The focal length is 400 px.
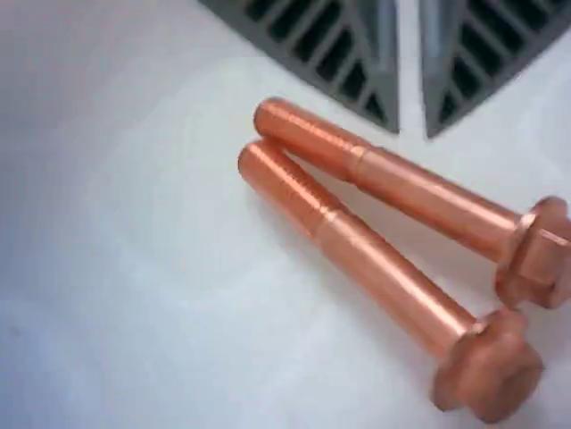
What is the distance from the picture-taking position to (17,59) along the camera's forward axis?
0.146m

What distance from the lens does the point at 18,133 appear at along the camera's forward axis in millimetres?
157

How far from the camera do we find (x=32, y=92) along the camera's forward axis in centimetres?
15.1

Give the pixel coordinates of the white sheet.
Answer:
(117, 269)

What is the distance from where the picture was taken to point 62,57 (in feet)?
0.481
